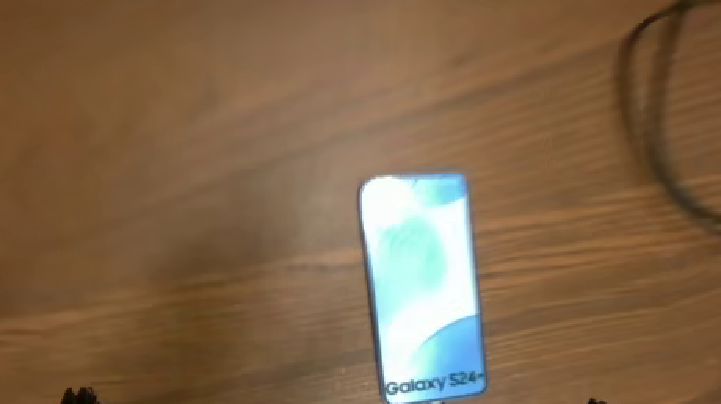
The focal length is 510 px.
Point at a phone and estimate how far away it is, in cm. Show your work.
Position in the image: (413, 205)
Edge pixels: (411, 176), (435, 401)
Span in pixels = √((435 - 411)² + (401 - 176)²) = 226 px
Actual span ≈ 15.9 cm
Depth = focal length × actual span / span in pixels = 510 × 15.9 / 226 = 35.9 cm
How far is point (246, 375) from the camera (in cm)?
35.0
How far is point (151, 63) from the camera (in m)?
0.340
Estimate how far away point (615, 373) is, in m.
0.381
